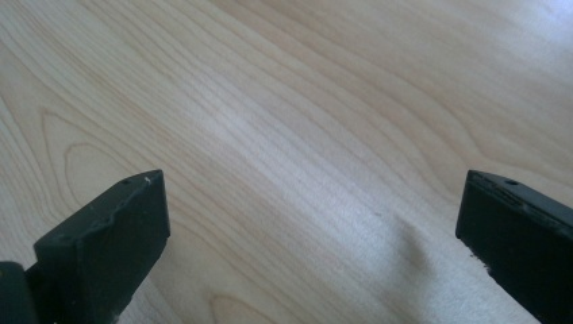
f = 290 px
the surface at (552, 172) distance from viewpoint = 0.124 meters.
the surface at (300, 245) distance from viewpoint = 0.115 meters.
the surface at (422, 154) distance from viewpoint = 0.130 meters.
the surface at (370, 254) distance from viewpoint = 0.113 meters.
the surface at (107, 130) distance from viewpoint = 0.142 meters.
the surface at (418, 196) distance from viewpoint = 0.122 meters.
